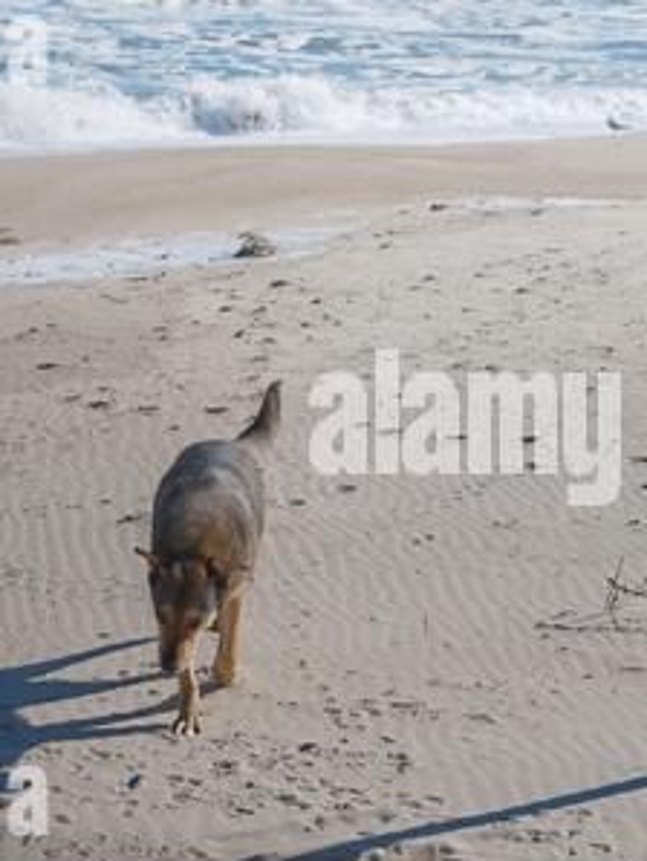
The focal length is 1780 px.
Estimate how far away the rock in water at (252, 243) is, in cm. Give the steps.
Edge pixels: (235, 250), (276, 250)
Physical span ≈ 39.8 cm
Span in the image = 276 − 235 = 41 px
Distance = focal length × physical span / span in the image = 1780 × 39.8 / 41 = 1727.9 cm
